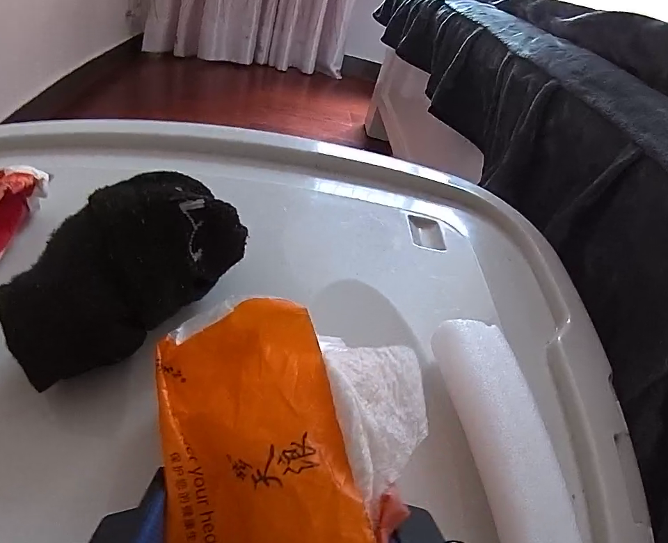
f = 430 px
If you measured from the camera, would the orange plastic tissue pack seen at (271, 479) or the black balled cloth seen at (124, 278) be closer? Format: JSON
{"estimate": "orange plastic tissue pack"}
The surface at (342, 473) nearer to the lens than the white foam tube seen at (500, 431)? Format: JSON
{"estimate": true}
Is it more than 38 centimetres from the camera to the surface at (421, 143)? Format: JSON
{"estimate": true}
